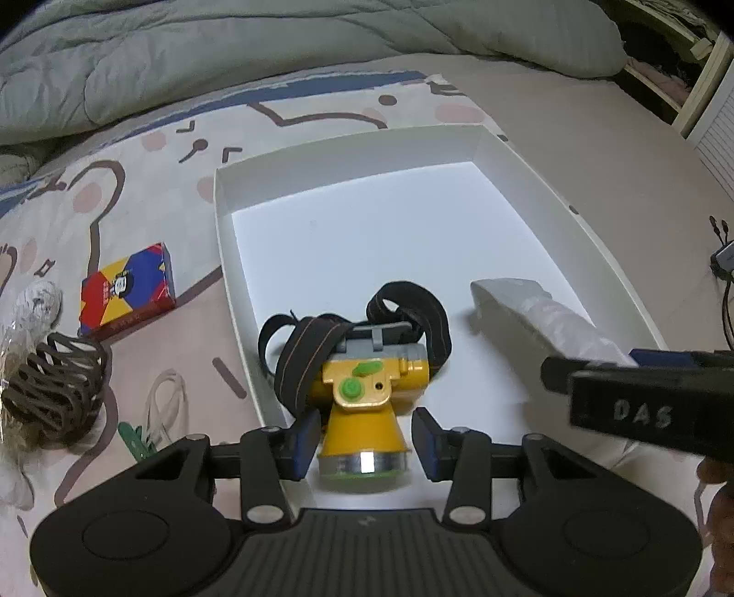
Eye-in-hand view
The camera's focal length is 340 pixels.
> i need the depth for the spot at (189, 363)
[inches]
8.6 in.
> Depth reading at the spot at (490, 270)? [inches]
10.6 in.
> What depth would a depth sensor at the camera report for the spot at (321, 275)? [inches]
10.1 in.
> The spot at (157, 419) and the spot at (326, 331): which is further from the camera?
The spot at (157, 419).
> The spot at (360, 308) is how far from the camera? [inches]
9.7 in.
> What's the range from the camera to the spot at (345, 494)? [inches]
7.4 in.
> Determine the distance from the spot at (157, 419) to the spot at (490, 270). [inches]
11.0 in.
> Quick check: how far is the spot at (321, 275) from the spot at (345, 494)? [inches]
6.2 in.
